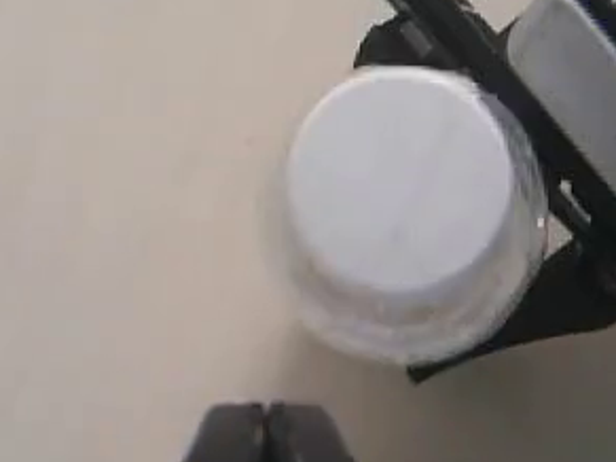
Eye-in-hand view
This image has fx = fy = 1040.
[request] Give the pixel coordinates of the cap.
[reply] (407, 200)
